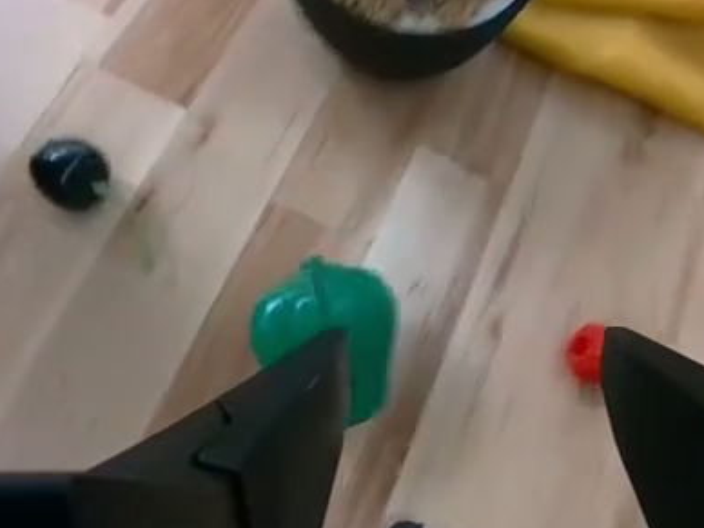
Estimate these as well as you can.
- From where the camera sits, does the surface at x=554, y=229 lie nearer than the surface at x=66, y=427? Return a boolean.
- False
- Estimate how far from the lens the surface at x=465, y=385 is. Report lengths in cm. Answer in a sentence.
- The camera sees the surface at x=465, y=385 at a depth of 22.8 centimeters.
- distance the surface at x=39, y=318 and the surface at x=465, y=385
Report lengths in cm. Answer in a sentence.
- The estimated distance from the surface at x=465, y=385 to the surface at x=39, y=318 is 15.4 centimeters.
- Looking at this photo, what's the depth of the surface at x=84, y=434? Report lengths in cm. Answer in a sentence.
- Measured from the camera, the surface at x=84, y=434 is 21.1 centimeters away.
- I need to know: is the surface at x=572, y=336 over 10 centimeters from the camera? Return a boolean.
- True
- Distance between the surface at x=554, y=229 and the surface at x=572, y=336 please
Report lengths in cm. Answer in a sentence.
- Going straight from the surface at x=554, y=229 to the surface at x=572, y=336 covers 4.7 centimeters.
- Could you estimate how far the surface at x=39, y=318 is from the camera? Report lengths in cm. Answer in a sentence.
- The camera sees the surface at x=39, y=318 at a depth of 21.8 centimeters.
